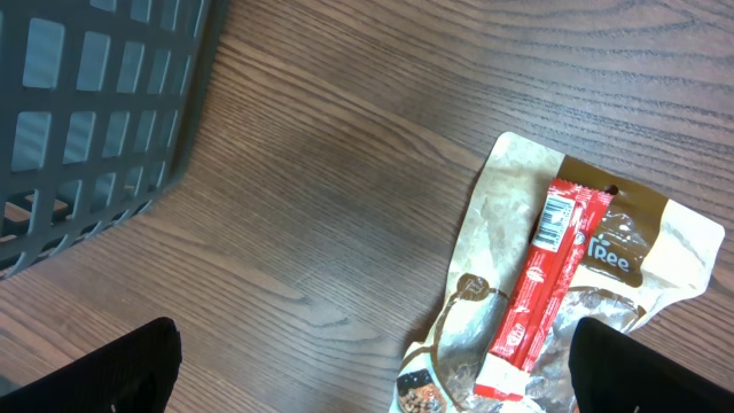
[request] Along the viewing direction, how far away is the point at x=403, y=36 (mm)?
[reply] 251 mm.
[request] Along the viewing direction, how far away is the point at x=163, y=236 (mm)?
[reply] 324 mm.
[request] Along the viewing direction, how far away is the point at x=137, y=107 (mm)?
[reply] 205 mm.
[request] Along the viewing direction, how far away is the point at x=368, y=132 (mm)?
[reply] 269 mm.
